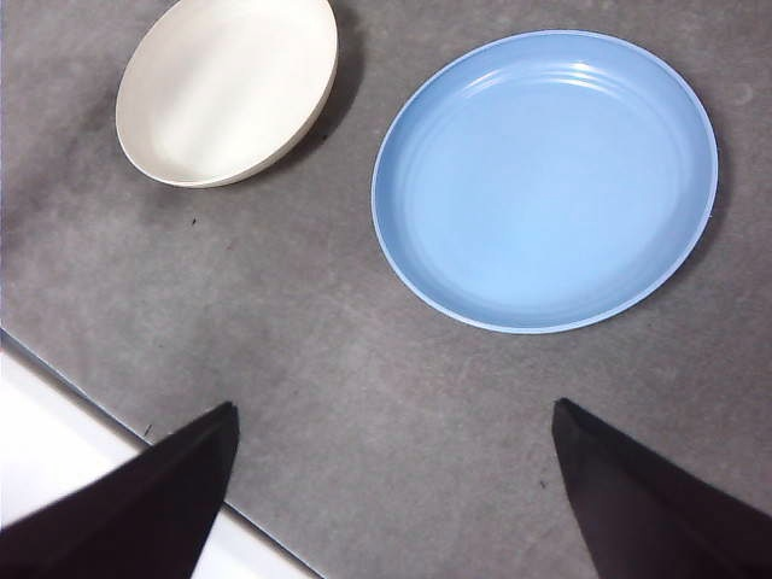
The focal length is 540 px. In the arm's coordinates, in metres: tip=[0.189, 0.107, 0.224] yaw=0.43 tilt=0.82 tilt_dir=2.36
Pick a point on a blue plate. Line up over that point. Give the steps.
Blue plate: at (547, 180)
Going straight down, the gripper lands at: (523, 474)
Gap right in the image ≈ 0.031 m
Gap up in the image ≈ 0.176 m
Image right, in the arm's axes = (cos(yaw), sin(yaw)) = (cos(0.43), sin(0.43)) = (0.909, 0.417)
Image up, in the arm's axes = (-sin(yaw), cos(yaw)) = (-0.417, 0.909)
Move = gap right · image right + gap up · image up = 0.031 · (0.909, 0.417) + 0.176 · (-0.417, 0.909) = (-0.045, 0.173) m
Target = tip + move = (0.189, 0.107) + (-0.045, 0.173) = (0.144, 0.280) m
Length of the move = √((-0.045)² + 0.173²) = 0.179 m
Lined up to begin with (within 0.02 m)? 0.179 ≥ 0.02, so no
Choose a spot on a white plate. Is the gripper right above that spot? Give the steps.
White plate: at (228, 91)
Going straight down, the gripper lands at: (523, 474)
Gap right in the image ≈ -0.212 m
Gap up in the image ≈ 0.301 m
Image right, in the arm's axes = (cos(yaw), sin(yaw)) = (cos(0.43), sin(0.43)) = (0.909, 0.417)
Image up, in the arm's axes = (-sin(yaw), cos(yaw)) = (-0.417, 0.909)
Move = gap right · image right + gap up · image up = -0.212 · (0.909, 0.417) + 0.301 · (-0.417, 0.909) = (-0.318, 0.185) m
Target = tip + move = (0.189, 0.107) + (-0.318, 0.185) = (-0.129, 0.292) m
Length of the move = √((-0.318)² + 0.185²) = 0.368 m
Lined up (within 0.02 m)? 0.368 ≥ 0.02, so no
